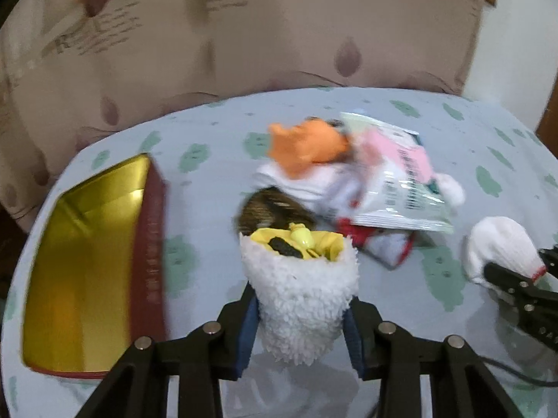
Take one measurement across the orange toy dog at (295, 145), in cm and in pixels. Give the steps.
Real span ≈ 6.5 cm
Opposite edges: (272, 158), (331, 126)
Span in pixels = √((331 − 272)² + (158 − 126)²) = 67 px
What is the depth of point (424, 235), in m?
0.199
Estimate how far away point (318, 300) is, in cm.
9.5
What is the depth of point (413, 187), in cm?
16.8
